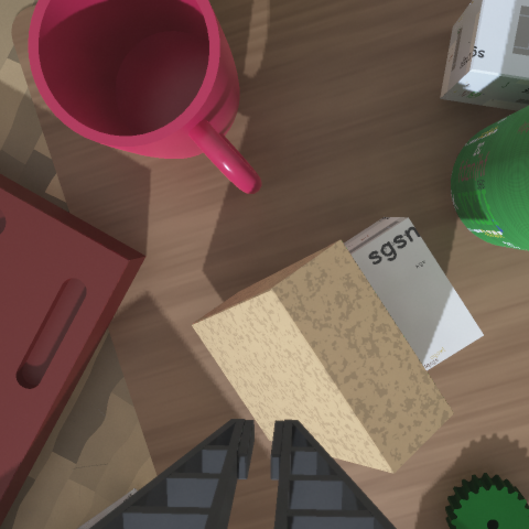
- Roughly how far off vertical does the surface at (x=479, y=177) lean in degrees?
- About 0 degrees.
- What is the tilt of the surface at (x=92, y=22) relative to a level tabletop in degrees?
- About 88 degrees.
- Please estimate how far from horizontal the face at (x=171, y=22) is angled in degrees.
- About 86 degrees.
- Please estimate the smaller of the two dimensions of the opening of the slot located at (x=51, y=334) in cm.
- About 1.3 cm.
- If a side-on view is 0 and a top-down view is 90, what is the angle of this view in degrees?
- About 83 degrees.
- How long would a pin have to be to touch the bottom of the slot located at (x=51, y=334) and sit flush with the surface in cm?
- About 0.6 cm.
